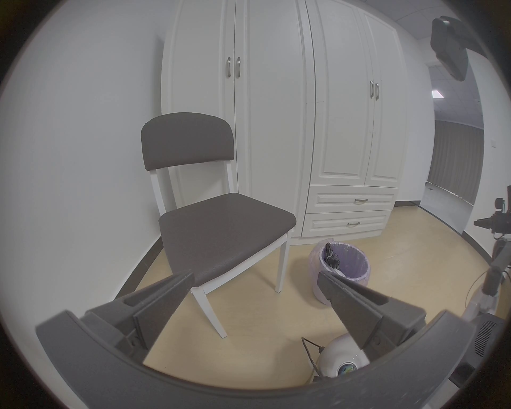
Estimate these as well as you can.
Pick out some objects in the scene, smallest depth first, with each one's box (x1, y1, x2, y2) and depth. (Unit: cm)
1. brown chair: [141, 113, 296, 338], 34.2 cm
2. purple trash can: [309, 239, 370, 306], 52.2 cm
3. black plastic item: [324, 243, 340, 269], 53.2 cm

